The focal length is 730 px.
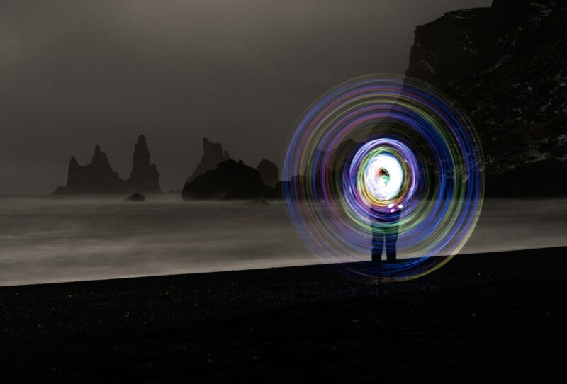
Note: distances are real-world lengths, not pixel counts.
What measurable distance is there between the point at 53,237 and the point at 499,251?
49.5 metres

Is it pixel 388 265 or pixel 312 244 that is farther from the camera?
pixel 312 244

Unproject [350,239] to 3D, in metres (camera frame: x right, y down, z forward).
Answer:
(4.04, 2.84, 44.03)

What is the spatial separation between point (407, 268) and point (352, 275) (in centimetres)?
245

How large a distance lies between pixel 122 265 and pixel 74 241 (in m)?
27.4

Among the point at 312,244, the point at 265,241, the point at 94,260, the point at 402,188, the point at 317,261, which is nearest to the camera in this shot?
the point at 402,188

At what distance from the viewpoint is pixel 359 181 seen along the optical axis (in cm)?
2336

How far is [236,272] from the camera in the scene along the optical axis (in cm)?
2333

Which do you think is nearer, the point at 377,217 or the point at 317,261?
the point at 377,217

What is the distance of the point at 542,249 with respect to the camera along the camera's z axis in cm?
2923

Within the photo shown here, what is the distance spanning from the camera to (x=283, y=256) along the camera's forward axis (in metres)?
42.6

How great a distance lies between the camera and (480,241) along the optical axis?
51.8 meters

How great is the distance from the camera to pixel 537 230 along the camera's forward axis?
6662cm

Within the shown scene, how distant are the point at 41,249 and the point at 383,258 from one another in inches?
1374

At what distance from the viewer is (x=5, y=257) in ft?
156

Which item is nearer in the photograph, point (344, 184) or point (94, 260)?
point (344, 184)

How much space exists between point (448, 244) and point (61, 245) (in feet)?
101

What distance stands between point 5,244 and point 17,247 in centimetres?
563

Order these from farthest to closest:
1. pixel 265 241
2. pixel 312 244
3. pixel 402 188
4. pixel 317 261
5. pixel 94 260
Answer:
1. pixel 312 244
2. pixel 265 241
3. pixel 94 260
4. pixel 317 261
5. pixel 402 188

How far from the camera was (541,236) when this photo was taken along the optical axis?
54625 millimetres

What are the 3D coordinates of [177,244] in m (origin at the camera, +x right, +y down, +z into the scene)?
(-8.26, 4.12, 56.97)

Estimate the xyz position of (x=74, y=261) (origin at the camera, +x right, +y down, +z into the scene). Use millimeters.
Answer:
(-12236, 4079, 42688)

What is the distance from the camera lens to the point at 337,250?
34812 millimetres
